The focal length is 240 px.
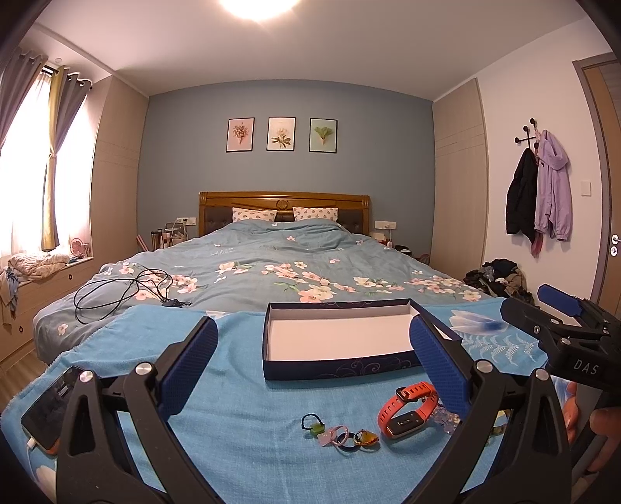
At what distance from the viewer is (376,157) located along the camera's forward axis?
8.047 feet

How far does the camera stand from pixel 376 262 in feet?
4.397

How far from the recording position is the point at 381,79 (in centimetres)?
211.0

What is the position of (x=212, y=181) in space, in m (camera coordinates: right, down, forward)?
(-1.090, -0.743, 2.354)

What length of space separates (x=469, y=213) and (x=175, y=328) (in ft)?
8.016

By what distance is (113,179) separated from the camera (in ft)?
5.877

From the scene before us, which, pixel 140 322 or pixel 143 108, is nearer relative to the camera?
pixel 140 322

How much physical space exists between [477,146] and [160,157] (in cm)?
341.5

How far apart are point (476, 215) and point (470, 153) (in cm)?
62.8

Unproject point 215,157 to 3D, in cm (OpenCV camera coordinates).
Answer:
(-106.3, -101.0, 231.4)

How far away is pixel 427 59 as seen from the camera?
1523 mm

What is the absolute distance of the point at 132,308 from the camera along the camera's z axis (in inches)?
15.31

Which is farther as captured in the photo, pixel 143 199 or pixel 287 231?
pixel 143 199

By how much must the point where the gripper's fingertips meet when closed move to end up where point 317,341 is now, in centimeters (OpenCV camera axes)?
(0.7, 11.4, 23.7)

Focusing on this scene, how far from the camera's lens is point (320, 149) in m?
2.396

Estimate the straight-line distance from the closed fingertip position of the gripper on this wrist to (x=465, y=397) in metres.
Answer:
0.092

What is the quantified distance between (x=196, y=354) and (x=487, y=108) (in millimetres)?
2558

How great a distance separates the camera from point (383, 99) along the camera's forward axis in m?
2.342

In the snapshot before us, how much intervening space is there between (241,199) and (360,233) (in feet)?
4.107

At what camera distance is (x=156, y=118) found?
214.0cm

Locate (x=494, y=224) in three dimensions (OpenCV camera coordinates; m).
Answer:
(1.562, -0.220, 1.616)

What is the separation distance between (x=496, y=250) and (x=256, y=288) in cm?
195.3

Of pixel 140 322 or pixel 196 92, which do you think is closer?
pixel 140 322

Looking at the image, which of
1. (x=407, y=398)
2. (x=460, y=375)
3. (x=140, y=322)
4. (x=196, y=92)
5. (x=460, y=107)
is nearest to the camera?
(x=460, y=375)

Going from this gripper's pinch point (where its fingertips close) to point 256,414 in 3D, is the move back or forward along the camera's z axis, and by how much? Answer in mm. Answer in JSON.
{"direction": "forward", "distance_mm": 75}

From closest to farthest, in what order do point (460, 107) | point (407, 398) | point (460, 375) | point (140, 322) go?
point (460, 375) → point (407, 398) → point (140, 322) → point (460, 107)

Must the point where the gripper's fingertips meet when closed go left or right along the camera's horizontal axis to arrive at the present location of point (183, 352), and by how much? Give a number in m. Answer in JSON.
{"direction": "left", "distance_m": 0.050}
